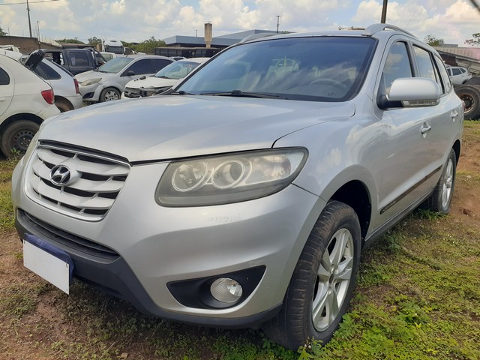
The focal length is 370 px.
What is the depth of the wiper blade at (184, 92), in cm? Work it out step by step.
Opposite edges: (171, 92), (195, 94)
Real size ≈ 17.9 cm
Size in pixels = sqrt((195 - 171)^2 + (94 - 92)^2) = 24 px
Distance = focal length * real size / size in pixels = 370 * 17.9 / 24 = 276.0 cm
